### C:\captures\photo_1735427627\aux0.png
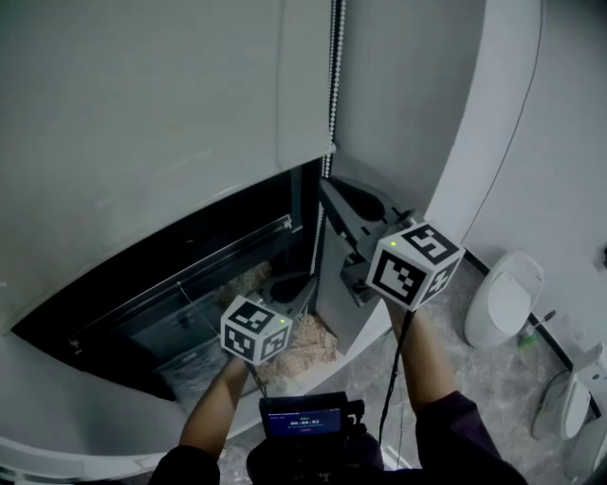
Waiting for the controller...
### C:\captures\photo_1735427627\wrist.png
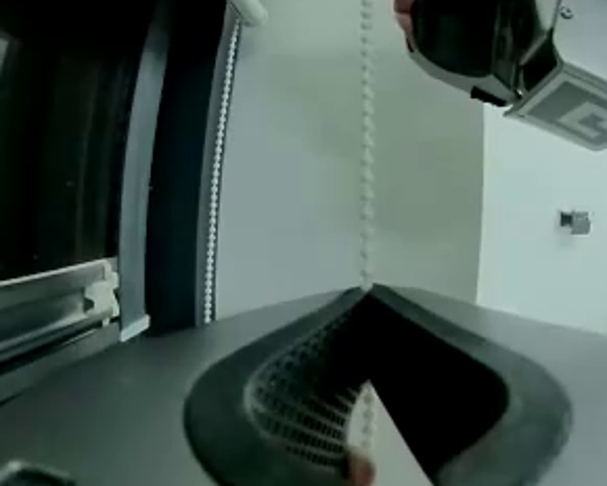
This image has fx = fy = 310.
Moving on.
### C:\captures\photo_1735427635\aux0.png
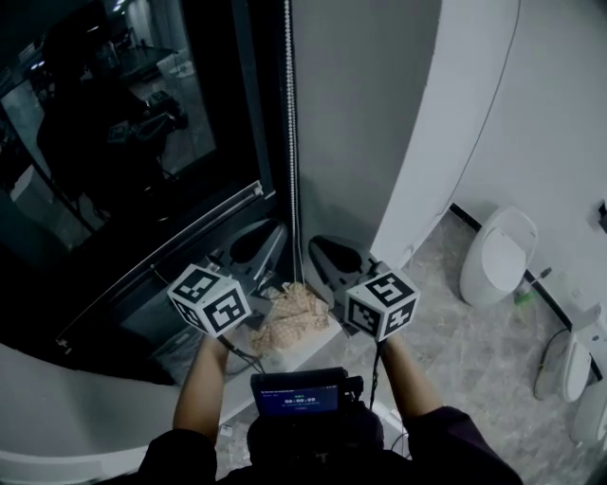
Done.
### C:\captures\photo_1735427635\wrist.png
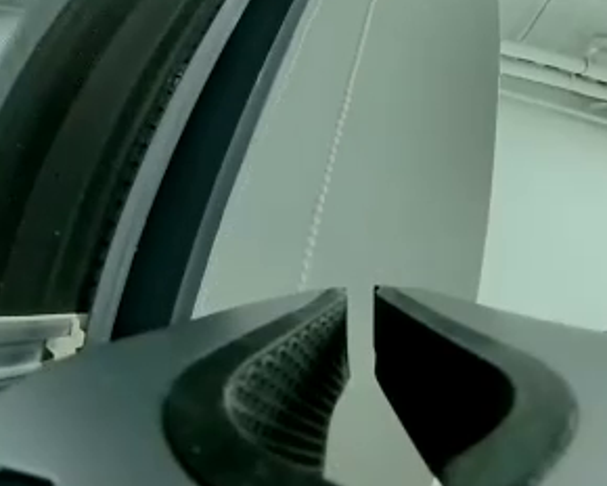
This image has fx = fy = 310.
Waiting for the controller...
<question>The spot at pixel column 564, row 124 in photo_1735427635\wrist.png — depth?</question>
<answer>171.8 cm</answer>
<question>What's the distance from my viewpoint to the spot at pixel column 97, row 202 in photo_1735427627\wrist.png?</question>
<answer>22.2 cm</answer>
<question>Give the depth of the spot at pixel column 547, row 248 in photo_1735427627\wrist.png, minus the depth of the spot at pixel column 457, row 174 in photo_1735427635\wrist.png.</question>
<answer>137.2 cm</answer>
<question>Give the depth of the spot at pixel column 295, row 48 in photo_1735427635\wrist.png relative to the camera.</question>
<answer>29.6 cm</answer>
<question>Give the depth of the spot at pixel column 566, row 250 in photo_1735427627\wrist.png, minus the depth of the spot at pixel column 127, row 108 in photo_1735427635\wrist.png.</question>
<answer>138.3 cm</answer>
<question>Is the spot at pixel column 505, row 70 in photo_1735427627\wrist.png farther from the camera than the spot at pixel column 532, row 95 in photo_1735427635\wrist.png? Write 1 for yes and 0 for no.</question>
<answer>0</answer>
